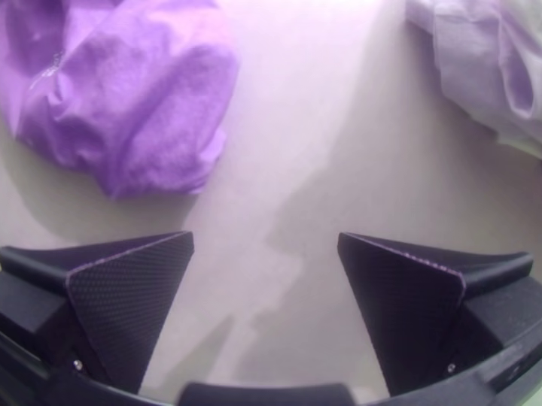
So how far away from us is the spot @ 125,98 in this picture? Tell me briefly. 11.2 centimetres.
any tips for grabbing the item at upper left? pinch a raised fold, lift slowly
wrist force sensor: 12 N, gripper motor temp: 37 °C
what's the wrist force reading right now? The wrist force sensor reads 12 N.
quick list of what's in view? A crumpled purple cloth, a crumpled pale lavender-white cloth, a light flat surface and two black gripper fingers.
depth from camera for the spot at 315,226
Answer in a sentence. The depth is 17.1 centimetres.
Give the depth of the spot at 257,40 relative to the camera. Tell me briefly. Depth: 15.2 centimetres.
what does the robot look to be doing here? It looks like it's getting ready to pick up or sort crumpled fabric items.
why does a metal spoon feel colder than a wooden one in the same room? Metal conducts heat away from your hand faster than wood does.
